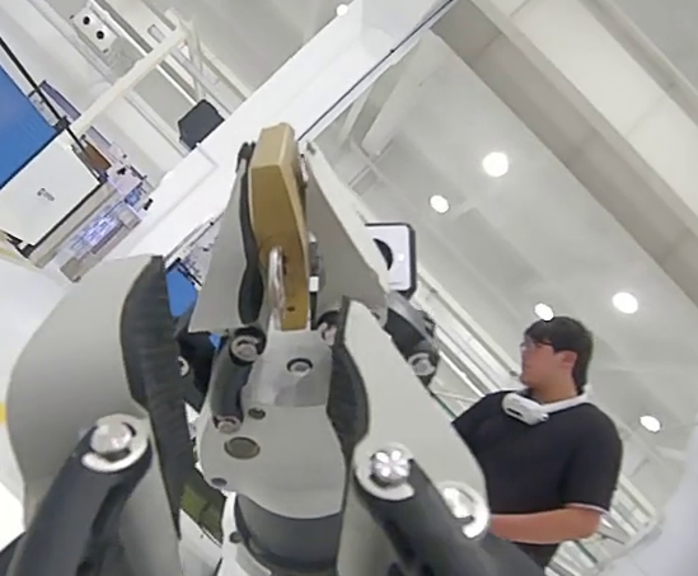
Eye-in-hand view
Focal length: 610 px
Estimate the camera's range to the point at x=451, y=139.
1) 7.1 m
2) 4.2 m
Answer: 1
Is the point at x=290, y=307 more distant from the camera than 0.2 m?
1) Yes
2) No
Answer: 2
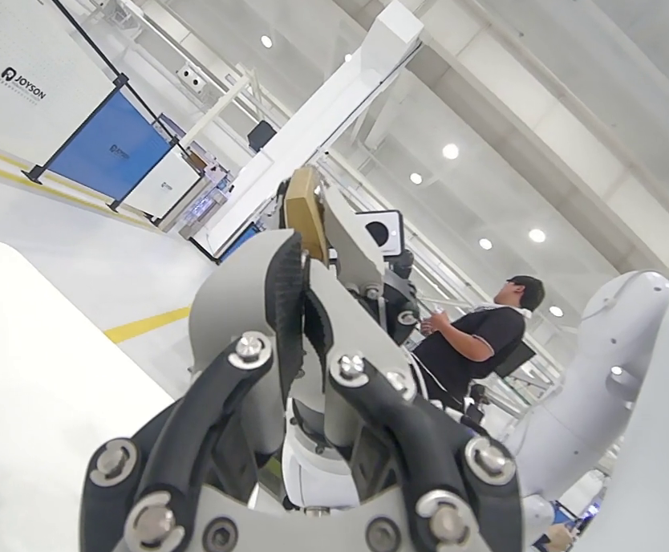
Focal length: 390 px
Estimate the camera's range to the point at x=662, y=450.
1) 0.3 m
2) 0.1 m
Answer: 1
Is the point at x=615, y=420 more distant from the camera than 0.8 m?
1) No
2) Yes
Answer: 1
